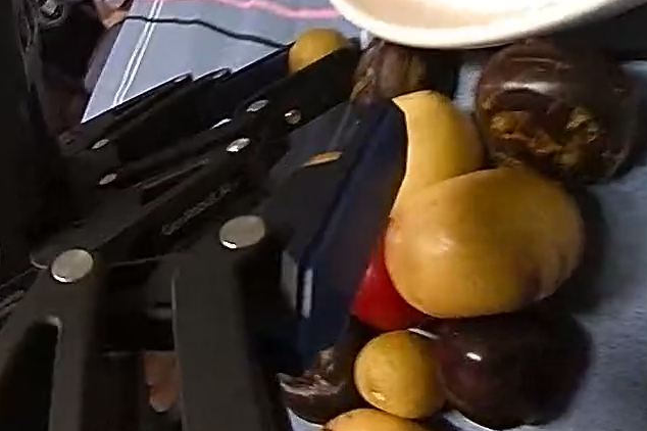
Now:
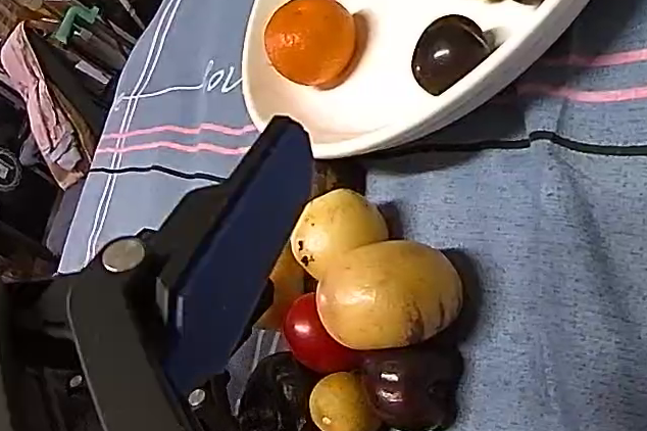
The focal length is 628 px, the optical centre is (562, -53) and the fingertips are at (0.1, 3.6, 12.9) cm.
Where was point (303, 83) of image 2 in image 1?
out of view
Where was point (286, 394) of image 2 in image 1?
[326, 348]
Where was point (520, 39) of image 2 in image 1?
out of view
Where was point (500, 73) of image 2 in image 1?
out of view
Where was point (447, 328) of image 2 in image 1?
[556, 293]
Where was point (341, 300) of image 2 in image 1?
[422, 249]
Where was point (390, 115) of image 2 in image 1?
[512, 2]
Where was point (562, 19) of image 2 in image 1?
out of view
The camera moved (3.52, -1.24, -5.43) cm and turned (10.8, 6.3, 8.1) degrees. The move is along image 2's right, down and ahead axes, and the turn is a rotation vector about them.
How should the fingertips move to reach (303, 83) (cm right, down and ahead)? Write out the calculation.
Match in image 1: out of view, so can't triangulate
Depth ≈ 27.4 cm
Right of the camera ≈ -12.2 cm
Down from the camera ≈ 6.4 cm
Offset = (right, down, depth) - fingertips = (-12.2, 6.4, 27.4) - (0.1, 3.6, 12.9) = (-12.3, 2.8, 14.5) cm
Between the fingers? no
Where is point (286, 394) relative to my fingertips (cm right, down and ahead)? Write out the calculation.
Match in image 1: (326, 348)
Lens distortion: too large to triangulate
Depth ≈ 16.3 cm
Right of the camera ≈ -9.7 cm
Down from the camera ≈ 15.7 cm
Offset = (right, down, depth) - fingertips = (-9.7, 15.7, 16.3) - (0.1, 3.6, 12.9) = (-9.8, 12.1, 3.4) cm
Between the fingers? no
